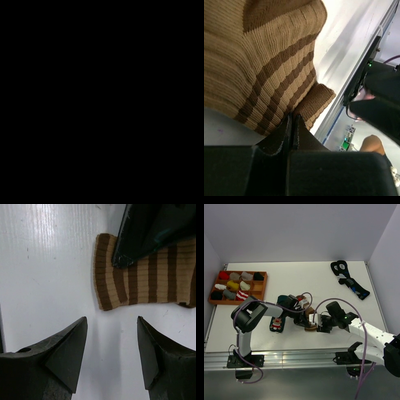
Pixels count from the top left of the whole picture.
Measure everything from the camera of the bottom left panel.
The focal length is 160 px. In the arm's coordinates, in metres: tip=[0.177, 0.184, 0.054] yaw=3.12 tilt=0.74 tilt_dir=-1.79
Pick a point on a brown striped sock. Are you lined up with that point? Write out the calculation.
Brown striped sock: pixel (154, 273)
Where the gripper would land, going straight down: (106, 310)
Error right in the picture ≈ 0.056 m
Error up in the picture ≈ 0.044 m
Picture right, in the arm's axes = (cos(yaw), sin(yaw)) = (cos(3.12), sin(3.12)) = (-1.000, 0.022)
Picture up, in the arm's axes = (-sin(yaw), cos(yaw)) = (-0.022, -1.000)
Move = error right × picture right + error up × picture up = 0.056 × (-1.000, 0.022) + 0.044 × (-0.022, -1.000) = (-0.057, -0.043) m
Target = tip + move = (0.177, 0.184) + (-0.057, -0.043) = (0.120, 0.141) m
Length of the move = √((-0.057)² + (-0.043)²) = 0.071 m
Lined up (within 0.02 m)? 0.071 ≥ 0.02, so no
